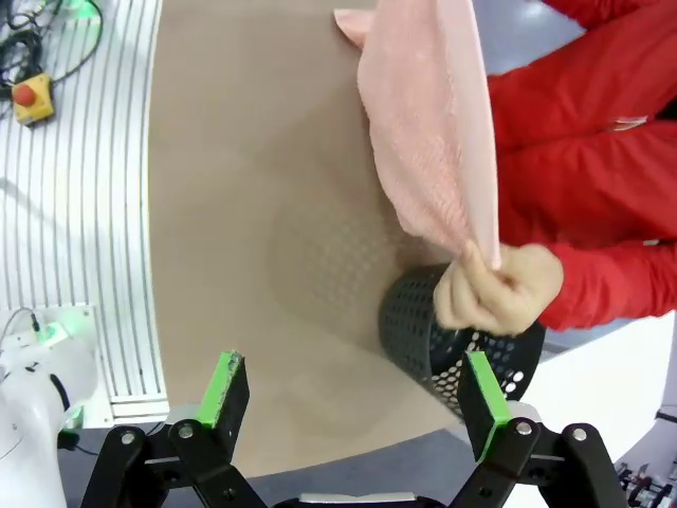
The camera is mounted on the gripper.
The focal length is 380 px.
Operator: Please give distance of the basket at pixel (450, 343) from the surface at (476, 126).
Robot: 531mm
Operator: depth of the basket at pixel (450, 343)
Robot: 712mm
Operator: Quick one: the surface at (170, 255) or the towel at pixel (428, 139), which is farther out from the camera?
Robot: the surface at (170, 255)
